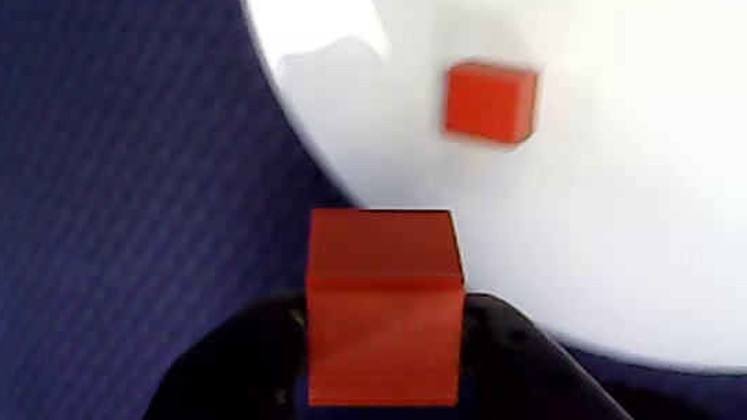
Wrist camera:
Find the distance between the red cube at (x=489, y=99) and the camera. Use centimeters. 21.7
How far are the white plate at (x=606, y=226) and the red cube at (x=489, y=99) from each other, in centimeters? 5.5
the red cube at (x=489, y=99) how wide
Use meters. 0.027
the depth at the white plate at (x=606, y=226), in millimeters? 224
